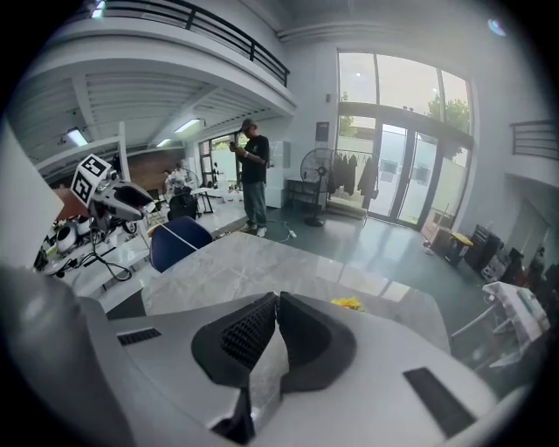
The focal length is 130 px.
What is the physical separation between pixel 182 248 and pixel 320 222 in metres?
2.411

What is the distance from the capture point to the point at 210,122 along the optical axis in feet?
10.917

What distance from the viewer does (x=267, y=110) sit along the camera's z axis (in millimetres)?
2813

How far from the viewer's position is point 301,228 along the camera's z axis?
2.525 metres

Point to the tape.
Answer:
(152,230)

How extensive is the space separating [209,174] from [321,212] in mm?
4971

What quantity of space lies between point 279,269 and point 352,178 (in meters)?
2.869

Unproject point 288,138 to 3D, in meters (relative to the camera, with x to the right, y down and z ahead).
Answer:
(0.240, -2.318, 3.007)

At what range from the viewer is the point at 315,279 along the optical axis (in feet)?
1.676

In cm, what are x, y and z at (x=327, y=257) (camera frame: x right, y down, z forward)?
(69.9, 41.9, 180.6)

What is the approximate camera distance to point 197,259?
23.04 inches

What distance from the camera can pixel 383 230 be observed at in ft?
8.436

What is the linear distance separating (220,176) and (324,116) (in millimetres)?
4129

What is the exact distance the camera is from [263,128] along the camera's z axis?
318.7 cm

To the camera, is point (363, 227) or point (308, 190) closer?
point (363, 227)

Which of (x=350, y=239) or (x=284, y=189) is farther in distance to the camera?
(x=284, y=189)

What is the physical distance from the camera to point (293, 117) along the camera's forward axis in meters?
2.704
